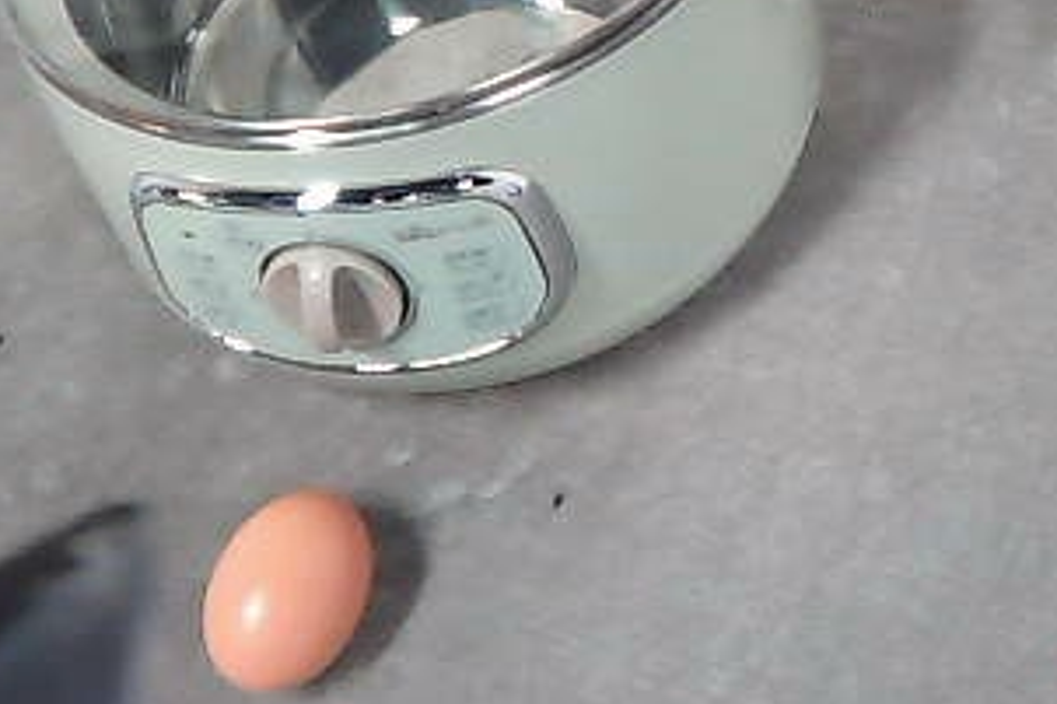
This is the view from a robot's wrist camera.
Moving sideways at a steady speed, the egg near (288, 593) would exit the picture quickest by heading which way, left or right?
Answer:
Left
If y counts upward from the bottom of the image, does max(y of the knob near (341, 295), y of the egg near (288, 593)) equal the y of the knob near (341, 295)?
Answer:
Yes
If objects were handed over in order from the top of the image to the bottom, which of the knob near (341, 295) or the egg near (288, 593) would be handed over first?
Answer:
The knob
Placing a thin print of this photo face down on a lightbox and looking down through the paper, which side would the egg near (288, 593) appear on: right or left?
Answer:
Right
